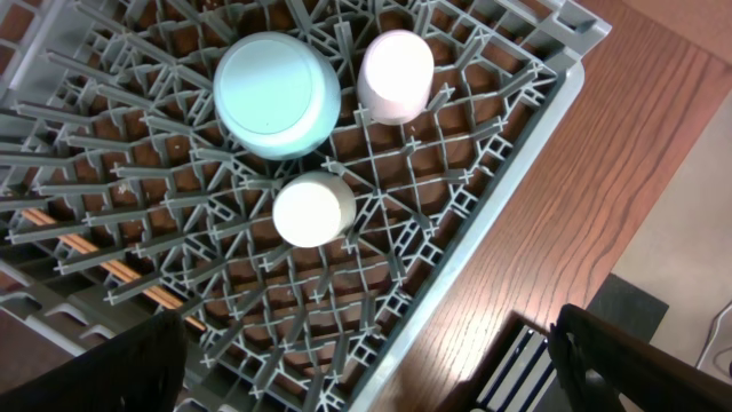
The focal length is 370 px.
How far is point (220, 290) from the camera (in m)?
0.422
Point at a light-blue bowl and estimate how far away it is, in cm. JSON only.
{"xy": [276, 79], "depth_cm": 31.8}
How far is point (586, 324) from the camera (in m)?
0.079
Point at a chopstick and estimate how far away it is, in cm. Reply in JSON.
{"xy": [122, 272], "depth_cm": 41.3}
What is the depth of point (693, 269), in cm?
117.8
